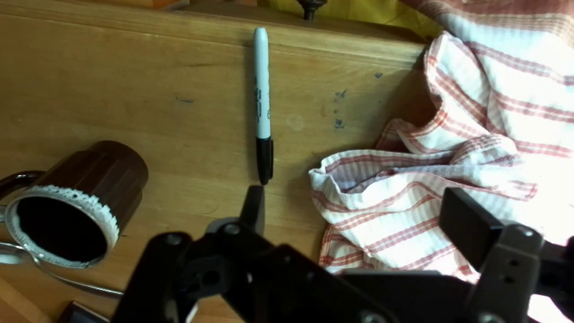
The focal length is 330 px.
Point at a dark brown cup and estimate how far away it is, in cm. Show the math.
Location: (68, 214)
Edge pixels: (62, 160), (100, 261)
Span in pixels = √((100 − 62)² + (261 − 160)²) = 108 px
Actual span ≈ 8.2 cm
Depth = focal length × actual span ÷ span in pixels = 330 × 8.2 ÷ 108 = 25.1 cm
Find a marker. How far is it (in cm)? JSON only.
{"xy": [263, 142], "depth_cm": 27.7}
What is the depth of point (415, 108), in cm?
26.1
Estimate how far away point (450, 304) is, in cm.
8.4
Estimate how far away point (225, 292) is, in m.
0.116
